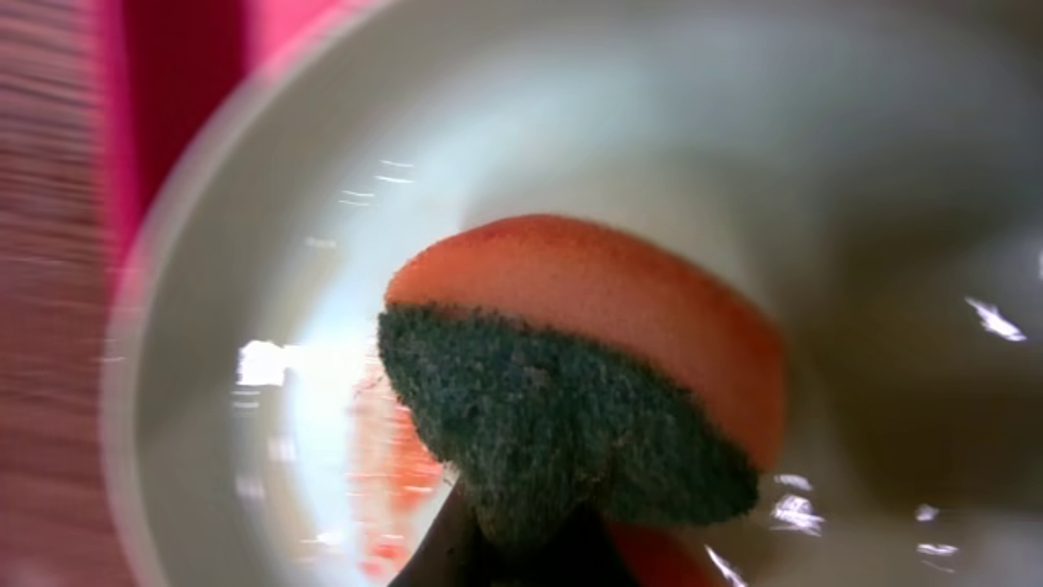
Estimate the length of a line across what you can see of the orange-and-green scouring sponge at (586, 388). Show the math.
Actual span: about 4.7 cm
Endpoints: (561, 217), (606, 517)
Span in pixels = sqrt((606 - 561)^2 + (517 - 217)^2) = 303 px
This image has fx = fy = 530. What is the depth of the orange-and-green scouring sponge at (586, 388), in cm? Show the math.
Depth = focal length * actual span / span in pixels = 530 * 4.7 / 303 = 8.2 cm
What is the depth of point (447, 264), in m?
0.085
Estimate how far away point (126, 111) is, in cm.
7.6
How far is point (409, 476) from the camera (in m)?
0.109
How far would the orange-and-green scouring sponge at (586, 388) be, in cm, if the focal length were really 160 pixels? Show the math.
Depth = focal length * actual span / span in pixels = 160 * 4.7 / 303 = 2.5 cm
